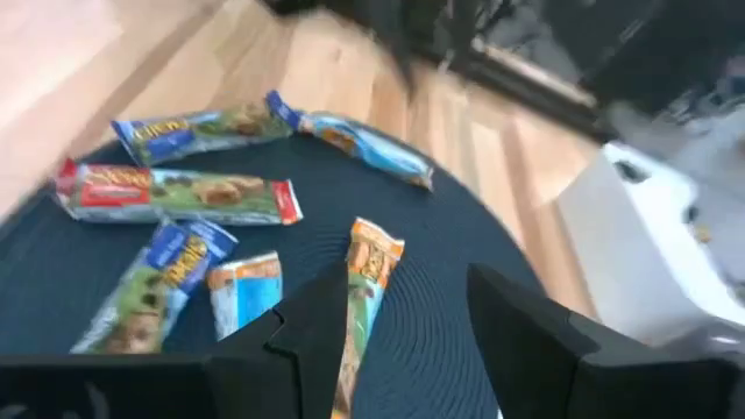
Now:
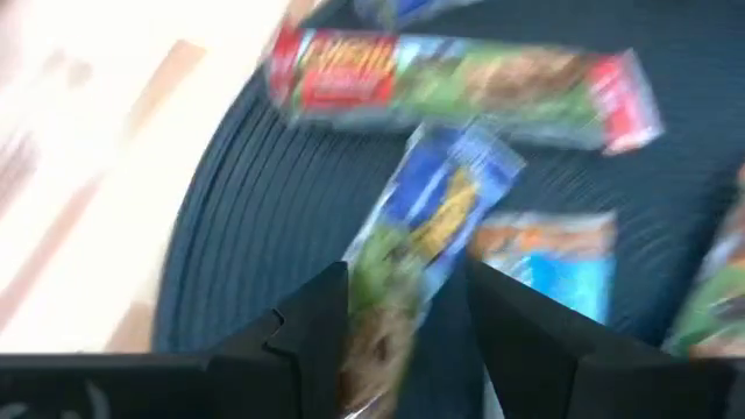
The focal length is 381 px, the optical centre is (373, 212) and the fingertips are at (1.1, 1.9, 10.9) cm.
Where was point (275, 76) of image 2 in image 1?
[60, 188]
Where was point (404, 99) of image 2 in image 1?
[156, 201]
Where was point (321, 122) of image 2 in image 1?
[98, 214]
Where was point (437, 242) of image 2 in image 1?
[180, 276]
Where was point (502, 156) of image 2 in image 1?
[223, 233]
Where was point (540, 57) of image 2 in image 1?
[241, 179]
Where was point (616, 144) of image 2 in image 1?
[287, 222]
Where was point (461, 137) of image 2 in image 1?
[195, 223]
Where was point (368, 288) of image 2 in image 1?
[130, 302]
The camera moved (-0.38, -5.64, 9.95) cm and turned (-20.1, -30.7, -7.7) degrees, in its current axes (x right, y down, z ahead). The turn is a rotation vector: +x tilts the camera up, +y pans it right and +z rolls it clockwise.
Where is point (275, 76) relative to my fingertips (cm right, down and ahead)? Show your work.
Same point in image 1: (60, 188)
Lens distortion: too large to triangulate
Estimated depth: about 13.3 cm
Right of the camera = (x - centre x) * depth / focal length = (275 - 373) * 13.3 / 381 = -3.4 cm
Down from the camera = (y - centre y) * depth / focal length = (76 - 212) * 13.3 / 381 = -4.7 cm
Offset = (right, down, depth) - fingertips = (-3.4, -4.7, 13.3) - (1.1, 1.9, 10.9) = (-4.5, -6.6, 2.4) cm
Between the fingers? no
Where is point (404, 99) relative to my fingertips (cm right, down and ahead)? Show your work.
Same point in image 1: (156, 201)
Lens distortion: small
With the camera's turn undone = (156, 201) rotated by (20.1, 30.7, 7.7) degrees = (386, 54)
Parallax in y = 54 - 99 = -45 px
Pixels from centre = 54 - 212 = -158 px
Depth = (focal length * move down - pixels from centre * move ahead) / parallax = (381 * (-5.64) - (-158) * 9.95) / (-45) = (-2148.84 - (-1572.1)) / (-45) = -576.74 / (-45) = 12.8 cm
Right of the camera = (x - centre x) * depth / focal length = (404 - 373) * 12.8 / 381 = 1.0 cm
Down from the camera = (y - centre y) * depth / focal length = (99 - 212) * 12.8 / 381 = -3.8 cm
Offset = (right, down, depth) - fingertips = (1.0, -3.8, 12.8) - (1.1, 1.9, 10.9) = (-0.1, -5.7, 1.9) cm
Between the fingers? no
